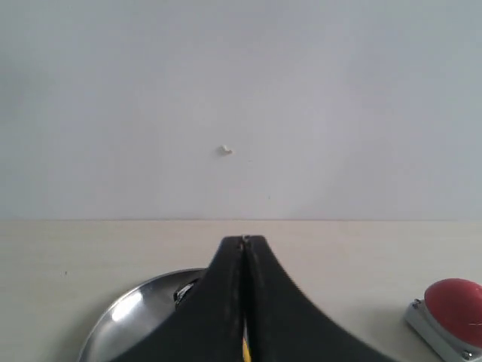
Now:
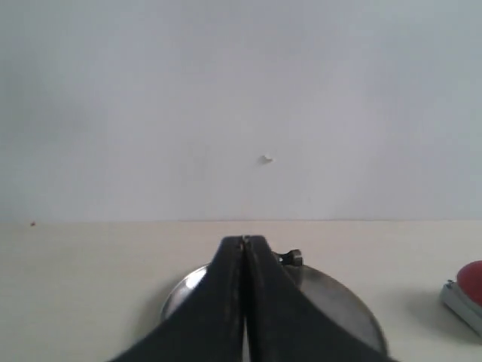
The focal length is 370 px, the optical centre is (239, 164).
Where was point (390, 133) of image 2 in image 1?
[360, 130]
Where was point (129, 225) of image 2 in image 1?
[56, 221]
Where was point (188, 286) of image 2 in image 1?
[124, 306]
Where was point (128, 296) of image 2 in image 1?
[46, 320]
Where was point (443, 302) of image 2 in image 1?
[407, 323]
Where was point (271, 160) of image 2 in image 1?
[230, 152]
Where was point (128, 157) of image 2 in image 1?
[55, 140]
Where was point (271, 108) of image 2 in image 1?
[234, 93]
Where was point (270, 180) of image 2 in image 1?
[228, 175]
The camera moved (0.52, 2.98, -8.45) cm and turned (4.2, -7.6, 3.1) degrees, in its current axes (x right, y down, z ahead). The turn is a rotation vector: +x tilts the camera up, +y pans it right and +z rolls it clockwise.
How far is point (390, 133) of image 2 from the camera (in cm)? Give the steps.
Same point in image 1: (360, 130)
Lens distortion: small
Without the rotation = (360, 130) rotated by (-4.2, 7.6, -3.1) degrees = (415, 148)
Disparity in x = 415 − 390 = 25 px
Pixels from centre = 415 − 239 = 176 px
Depth = (focal length × move right − pixels from centre × move ahead) ÷ disparity = (370 × 0.52 − 176 × (-8.45)) ÷ 25 = (192.4 − (-1487.2)) ÷ 25 = 1679.6 ÷ 25 = 67.2 cm
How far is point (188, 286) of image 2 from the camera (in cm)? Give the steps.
Same point in image 1: (124, 306)
Lens distortion: small
Without the rotation = (124, 306) rotated by (-4.2, 7.6, -3.1) degrees = (182, 338)
Disparity in y = 338 − 286 = 52 px
Pixels from centre = 338 − 164 = 174 px
Depth = (focal length × move down − pixels from centre × move ahead) ÷ disparity = (370 × 2.98 − 174 × (-8.45)) ÷ 52 = (1102.6 − (-1470.3)) ÷ 52 = 2572.9 ÷ 52 = 49.5 cm
